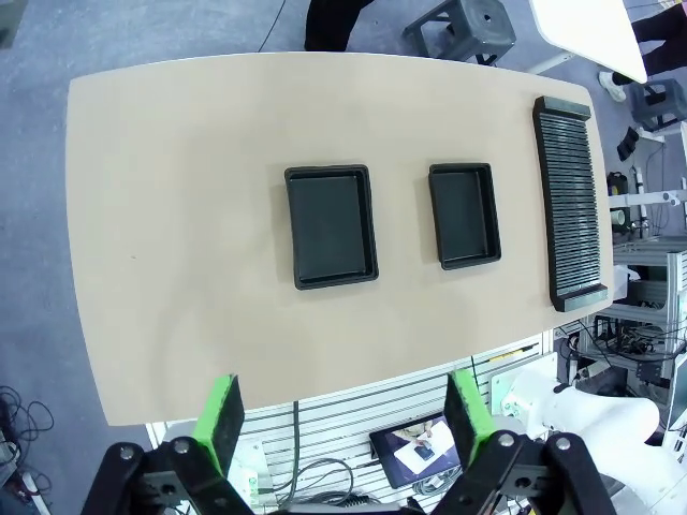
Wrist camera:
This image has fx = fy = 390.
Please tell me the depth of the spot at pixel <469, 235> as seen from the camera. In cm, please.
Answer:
About 71.6 centimetres
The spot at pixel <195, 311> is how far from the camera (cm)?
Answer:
About 57.6 centimetres
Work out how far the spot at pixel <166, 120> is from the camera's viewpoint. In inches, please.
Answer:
About 21.5 inches
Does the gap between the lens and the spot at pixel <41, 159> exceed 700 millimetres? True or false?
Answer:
True
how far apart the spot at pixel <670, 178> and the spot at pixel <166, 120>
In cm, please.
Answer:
About 356.8 centimetres
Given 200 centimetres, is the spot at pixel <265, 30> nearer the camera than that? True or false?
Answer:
True
